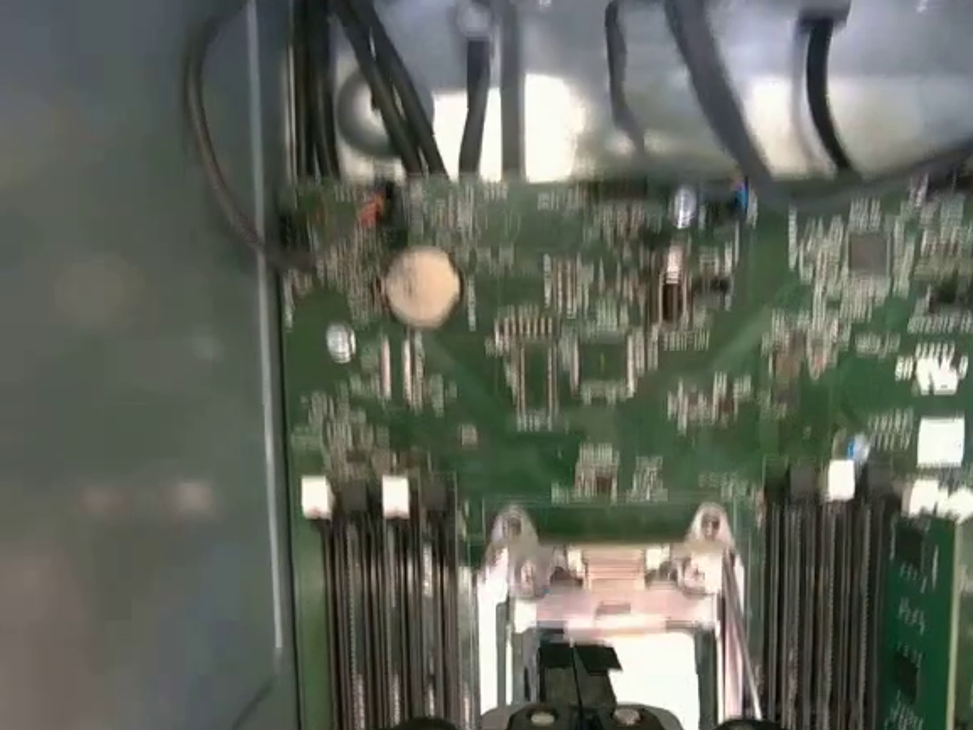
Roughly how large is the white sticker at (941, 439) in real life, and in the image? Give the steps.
Actual span ≈ 1.4 cm
Opposite edges: (941, 418), (941, 466)
Apparent span = 466 - 418 = 48 px
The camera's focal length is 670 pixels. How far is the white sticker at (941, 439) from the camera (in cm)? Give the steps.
Distance = focal length · actual span / apparent span = 670 · 1.4 / 48 = 19.5 cm
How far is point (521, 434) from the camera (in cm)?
19.0
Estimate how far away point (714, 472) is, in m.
0.19
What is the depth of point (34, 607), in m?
0.10
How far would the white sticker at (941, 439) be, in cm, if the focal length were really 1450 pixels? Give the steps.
Distance = focal length · actual span / apparent span = 1450 · 1.4 / 48 = 42.3 cm
